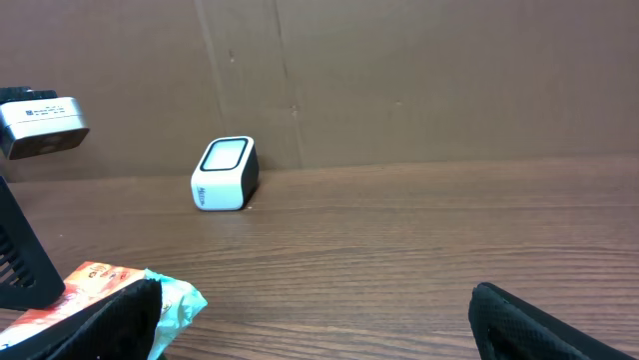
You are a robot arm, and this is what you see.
Give me the range from the camera to the spot at pixel (279,257). Measure in centimeters.

Depth: 41.0 cm.

From the camera's point of view, is the spot at pixel (300,291) more than 20 cm away? (Y/N)

Y

Give me the range from the camera to the spot at pixel (102,146). Measure in centimeters.

About 73.4 cm.

Find the distance between the spot at pixel (102,146) and the spot at pixel (482,261). Measure in centimeters.

I get 78.9 cm.

How far would I have to move to get from the spot at pixel (596,167) to the spot at pixel (476,162) in a straight line (centimeters)?

Roughly 17.1 cm in a straight line.

please estimate depth for the spot at pixel (476,162)
Measure in centimeters.

That's 57.5 cm.

the camera and the spot at pixel (201,163) more than 80 cm apart? (Y/N)

N

From where this photo was taken, how far away is the spot at pixel (596,167) (centimeters)?

Roughly 50.5 cm from the viewpoint.

